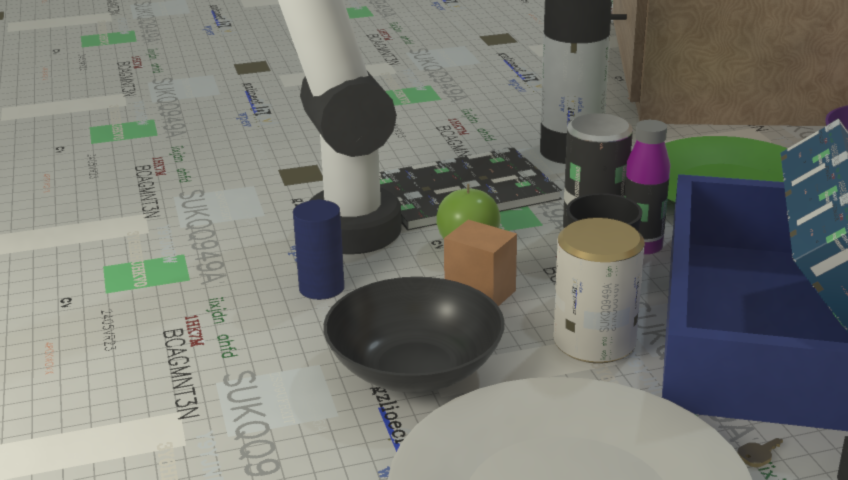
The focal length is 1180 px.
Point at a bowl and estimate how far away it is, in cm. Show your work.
Position in the image: (414, 332)
Edges: (324, 335), (502, 335)
Span in the image = 502 − 324 = 178 px
True span ≈ 15.3 cm
Depth = focal length × true span / span in the image = 1180 × 15.3 / 178 = 101.4 cm
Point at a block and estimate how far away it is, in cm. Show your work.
Position in the image: (482, 259)
Edges: (444, 263), (516, 263)
Span in the image = 516 − 444 = 72 px
True span ≈ 6.9 cm
Depth = focal length × true span / span in the image = 1180 × 6.9 / 72 = 113.1 cm
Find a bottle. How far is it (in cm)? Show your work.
Position in the image: (649, 181)
Edges: (625, 185), (667, 188)
Span in the image = √((667 − 625)² + (188 − 185)²) = 42 px
True span ≈ 4.1 cm
Depth = focal length × true span / span in the image = 1180 × 4.1 / 42 = 115.2 cm
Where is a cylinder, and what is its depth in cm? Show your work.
Position in the image: (319, 249)
Edges: (315, 200), (321, 299)
Span in the image = √((321 − 315)² + (299 − 200)²) = 99 px
True span ≈ 9.6 cm
Depth = focal length × true span / span in the image = 1180 × 9.6 / 99 = 114.4 cm
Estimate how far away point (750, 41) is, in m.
1.435
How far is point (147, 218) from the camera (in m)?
1.294
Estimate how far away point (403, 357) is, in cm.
104.3
